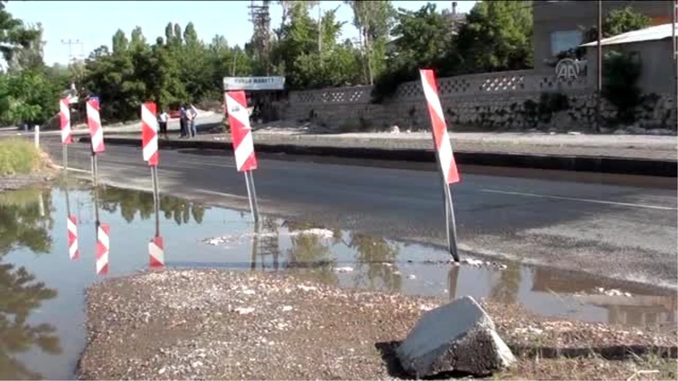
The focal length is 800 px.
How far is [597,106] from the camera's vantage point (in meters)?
27.4

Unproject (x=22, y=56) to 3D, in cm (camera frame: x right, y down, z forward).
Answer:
(-1407, -598, 3569)

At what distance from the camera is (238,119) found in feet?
36.3

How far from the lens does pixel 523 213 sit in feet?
36.8

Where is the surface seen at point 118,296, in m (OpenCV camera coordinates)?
(-1.86, 0.90, 6.78)

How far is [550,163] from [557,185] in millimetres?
3706

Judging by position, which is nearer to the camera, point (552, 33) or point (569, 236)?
point (569, 236)

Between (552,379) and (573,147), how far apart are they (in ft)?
58.1

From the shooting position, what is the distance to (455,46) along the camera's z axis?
3844cm

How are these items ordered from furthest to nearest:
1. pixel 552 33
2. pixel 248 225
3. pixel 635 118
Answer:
pixel 552 33, pixel 635 118, pixel 248 225

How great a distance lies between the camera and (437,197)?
43.8 ft

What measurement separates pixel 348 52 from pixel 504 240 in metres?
43.0

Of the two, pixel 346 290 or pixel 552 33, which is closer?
pixel 346 290

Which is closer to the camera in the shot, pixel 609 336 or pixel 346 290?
pixel 609 336

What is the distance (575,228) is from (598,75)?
18.6 metres

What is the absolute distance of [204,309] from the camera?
20.0 ft

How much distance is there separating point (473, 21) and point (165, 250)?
102 ft

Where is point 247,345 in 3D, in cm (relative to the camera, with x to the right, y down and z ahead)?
(-58, 99, 510)

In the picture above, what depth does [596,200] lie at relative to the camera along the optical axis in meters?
12.3

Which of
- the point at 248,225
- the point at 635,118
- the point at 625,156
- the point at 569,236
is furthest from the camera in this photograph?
the point at 635,118

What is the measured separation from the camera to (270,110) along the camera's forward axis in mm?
48281

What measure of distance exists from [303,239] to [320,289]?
3023 mm

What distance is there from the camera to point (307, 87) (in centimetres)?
4669
